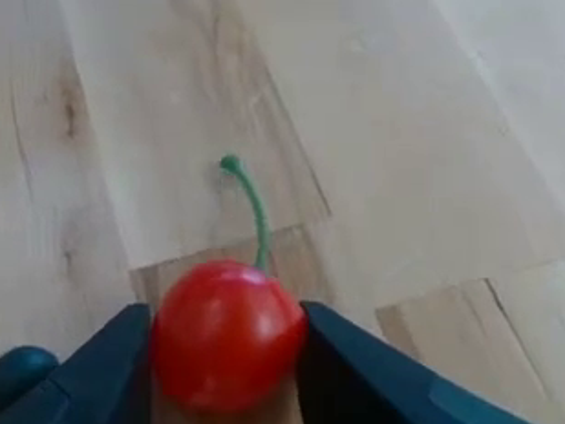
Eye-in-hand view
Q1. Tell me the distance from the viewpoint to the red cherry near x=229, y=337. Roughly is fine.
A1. about 9 centimetres

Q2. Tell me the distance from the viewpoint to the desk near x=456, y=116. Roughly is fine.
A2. about 14 centimetres

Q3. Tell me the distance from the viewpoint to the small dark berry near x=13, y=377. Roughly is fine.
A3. about 9 centimetres

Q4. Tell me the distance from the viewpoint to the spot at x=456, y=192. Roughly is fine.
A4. about 14 centimetres

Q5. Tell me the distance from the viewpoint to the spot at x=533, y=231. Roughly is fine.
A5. about 13 centimetres

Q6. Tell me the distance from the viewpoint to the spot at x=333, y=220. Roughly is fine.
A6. about 13 centimetres

